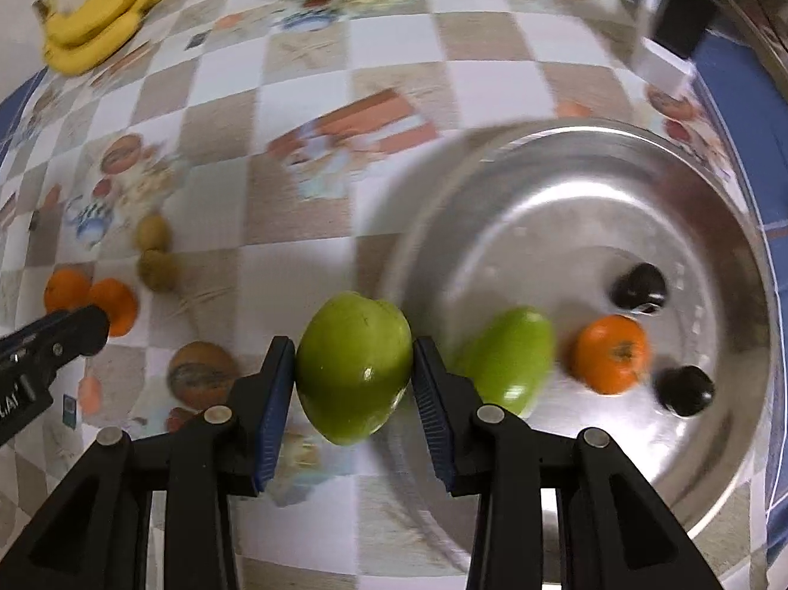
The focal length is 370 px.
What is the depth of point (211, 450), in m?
0.066
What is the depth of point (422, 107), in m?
0.210
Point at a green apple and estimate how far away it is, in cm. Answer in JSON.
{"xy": [353, 368], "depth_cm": 10.5}
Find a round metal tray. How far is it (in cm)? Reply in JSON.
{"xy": [589, 176], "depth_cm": 16.7}
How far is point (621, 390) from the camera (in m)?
0.120
